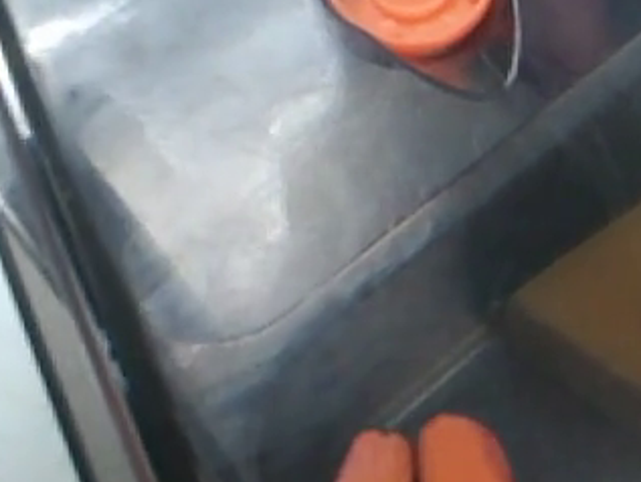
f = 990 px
Input: distance from the surface at (23, 430) to the surface at (635, 146)? Measure in mm.
Output: 146
Input: For this image, determine the depth of the surface at (621, 223). Measure in mm.
Output: 213
Input: Is the surface at (23, 430) less than 400 mm out from the lens? Yes or no?
Output: Yes
